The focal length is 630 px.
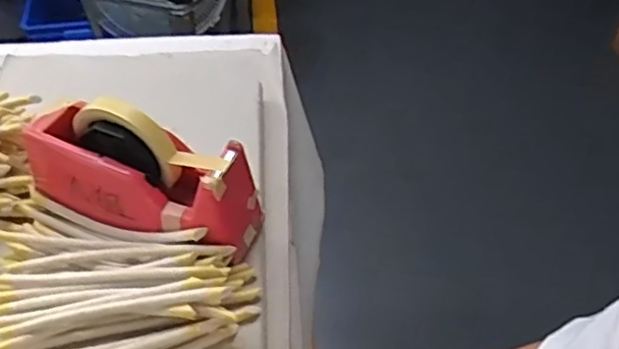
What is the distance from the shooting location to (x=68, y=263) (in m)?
0.525

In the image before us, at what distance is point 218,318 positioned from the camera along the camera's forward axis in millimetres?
497

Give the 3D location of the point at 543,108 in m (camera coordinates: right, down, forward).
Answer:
(0.715, -0.201, 1.903)

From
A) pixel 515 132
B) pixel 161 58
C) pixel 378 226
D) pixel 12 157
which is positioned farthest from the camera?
pixel 378 226

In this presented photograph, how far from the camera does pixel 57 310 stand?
49.2cm

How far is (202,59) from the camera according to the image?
831 mm

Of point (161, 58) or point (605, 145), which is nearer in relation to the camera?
point (161, 58)

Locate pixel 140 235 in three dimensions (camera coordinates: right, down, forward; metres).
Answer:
(-0.146, 0.053, 0.548)

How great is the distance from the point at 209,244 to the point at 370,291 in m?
1.596

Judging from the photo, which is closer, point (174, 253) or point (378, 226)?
point (174, 253)

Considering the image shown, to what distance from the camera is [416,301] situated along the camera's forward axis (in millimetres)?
2131

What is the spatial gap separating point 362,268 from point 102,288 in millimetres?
1611

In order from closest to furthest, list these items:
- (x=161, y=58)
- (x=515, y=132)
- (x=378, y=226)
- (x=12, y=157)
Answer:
(x=12, y=157), (x=161, y=58), (x=515, y=132), (x=378, y=226)

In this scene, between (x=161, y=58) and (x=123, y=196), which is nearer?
(x=123, y=196)

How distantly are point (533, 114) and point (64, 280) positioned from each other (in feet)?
5.457

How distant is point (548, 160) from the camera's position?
6.620 feet

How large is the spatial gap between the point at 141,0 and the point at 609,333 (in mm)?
1475

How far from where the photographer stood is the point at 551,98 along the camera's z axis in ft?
6.189

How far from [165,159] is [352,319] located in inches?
63.05

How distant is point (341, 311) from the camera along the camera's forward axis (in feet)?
6.365

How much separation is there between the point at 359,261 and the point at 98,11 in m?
1.083

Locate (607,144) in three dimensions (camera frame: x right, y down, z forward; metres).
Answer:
(0.970, -0.099, 2.023)

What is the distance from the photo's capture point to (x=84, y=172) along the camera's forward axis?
1.771 ft
